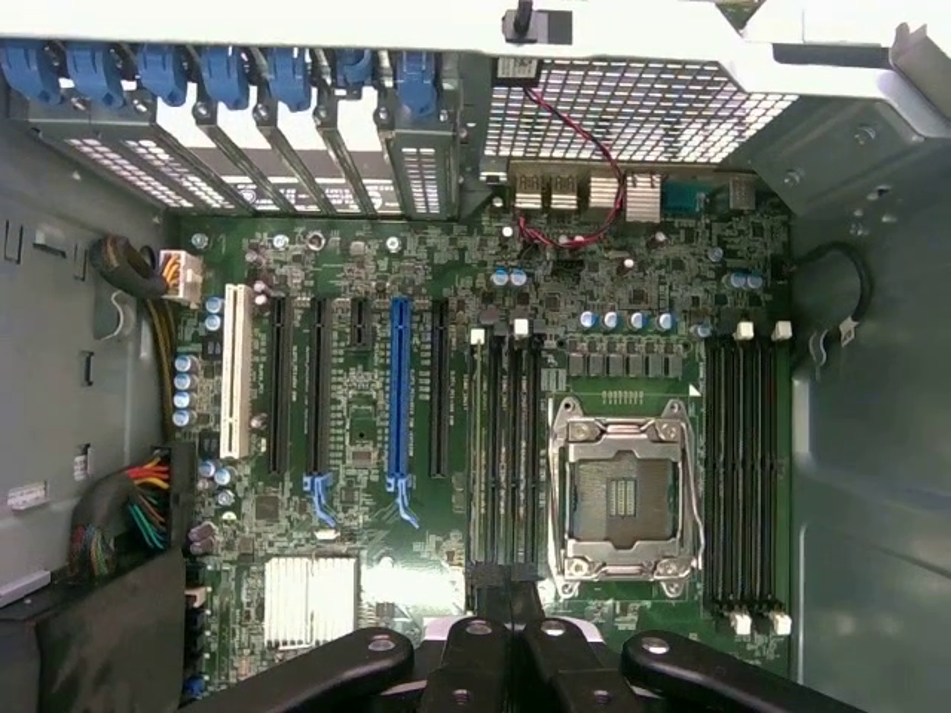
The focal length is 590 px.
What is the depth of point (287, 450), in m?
0.299
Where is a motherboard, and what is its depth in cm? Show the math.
Position in the image: (424, 404)
Edge pixels: (199, 452), (788, 435)
Size in the image = √((788 - 199)² + (452 - 435)²) = 589 px
Physical size ≈ 30.7 cm
Depth = focal length · physical size / size in the image = 590 · 30.7 / 589 = 30.8 cm
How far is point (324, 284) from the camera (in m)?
0.304
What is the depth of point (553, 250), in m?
0.308
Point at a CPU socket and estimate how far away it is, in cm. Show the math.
Position in the image: (626, 513)
Edge pixels: (623, 578), (627, 418)
Size in the image = √((627 - 623)² + (578 - 418)²) = 160 px
Physical size ≈ 8.2 cm
Depth = focal length · physical size / size in the image = 590 · 8.2 / 160 = 30.2 cm
